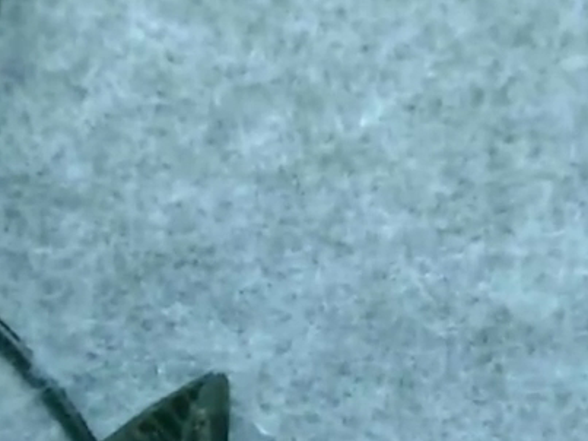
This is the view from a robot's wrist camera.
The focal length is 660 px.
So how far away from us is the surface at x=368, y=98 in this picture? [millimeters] Its depth is about 123 millimeters.
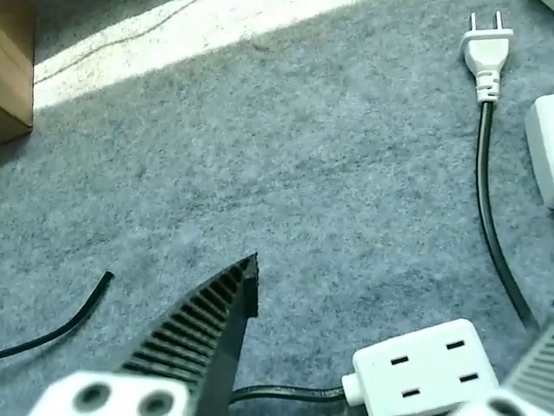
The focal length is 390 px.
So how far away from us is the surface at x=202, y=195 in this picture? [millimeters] Its depth is about 246 millimeters.
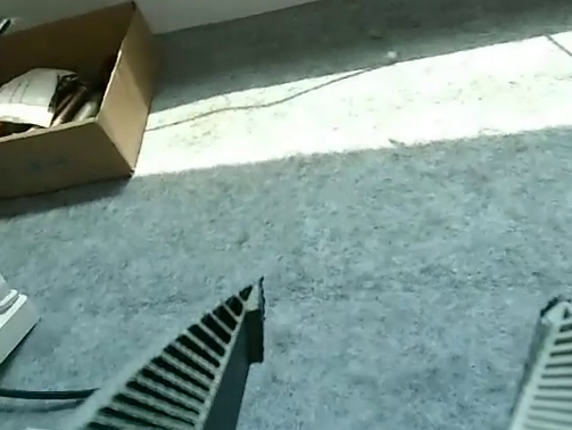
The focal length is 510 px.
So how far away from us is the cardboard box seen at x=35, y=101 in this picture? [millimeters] Its depth is about 396 millimeters.
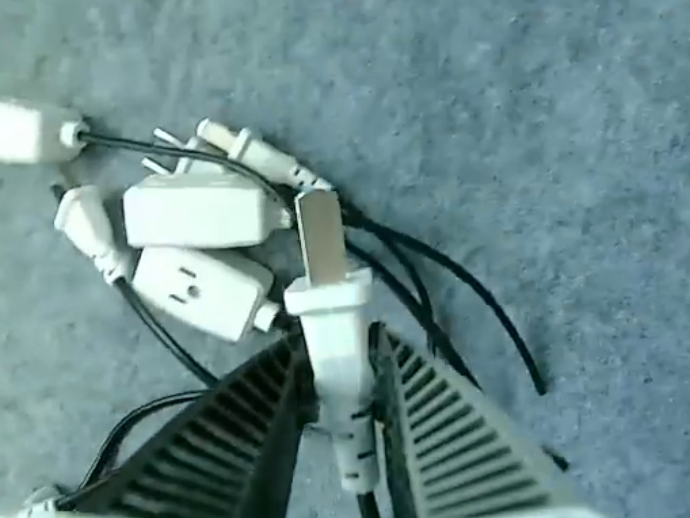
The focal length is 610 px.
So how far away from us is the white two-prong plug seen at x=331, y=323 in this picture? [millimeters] Its depth is about 121 millimeters.
